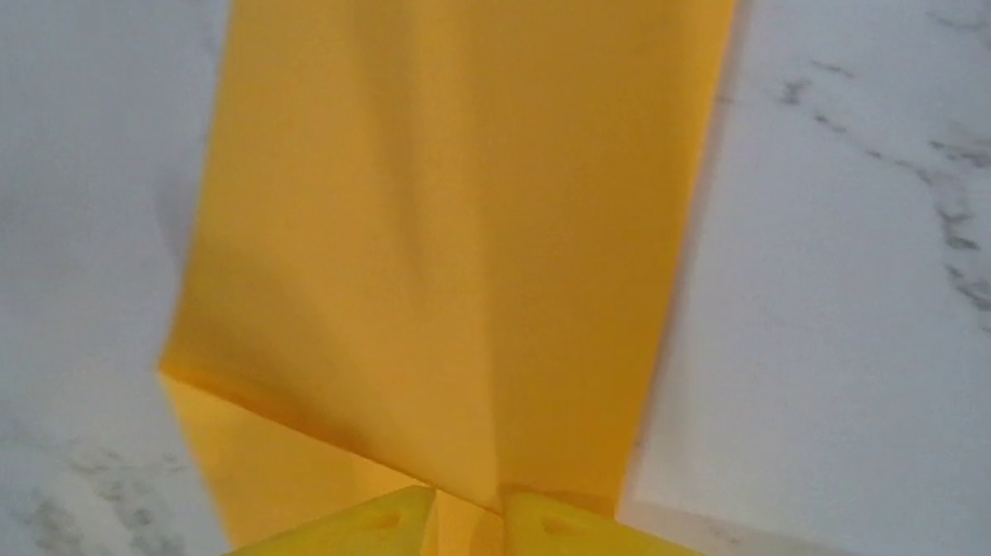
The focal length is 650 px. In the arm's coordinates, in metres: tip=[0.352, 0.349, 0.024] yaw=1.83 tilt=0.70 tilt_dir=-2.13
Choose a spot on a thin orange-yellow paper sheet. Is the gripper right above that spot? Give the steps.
Thin orange-yellow paper sheet: pixel (474, 58)
Where the gripper would land: (498, 509)
Offset right in the picture ≈ -0.003 m
Offset up in the picture ≈ 0.070 m
Picture right, in the arm's axes = (cos(yaw), sin(yaw)) = (cos(1.83), sin(1.83)) = (-0.256, 0.967)
Picture up, in the arm's axes = (-sin(yaw), cos(yaw)) = (-0.967, -0.256)
Move = offset right × picture right + offset up × picture up = -0.003 × (-0.256, 0.967) + 0.070 × (-0.967, -0.256) = (-0.067, -0.021) m
Goal = tip + move = (0.352, 0.349) + (-0.067, -0.021) = (0.285, 0.328) m
Length of the move = √((-0.067)² + (-0.021)²) = 0.070 m
Lined up (within 0.02 m)? 0.070 ≥ 0.02, so no
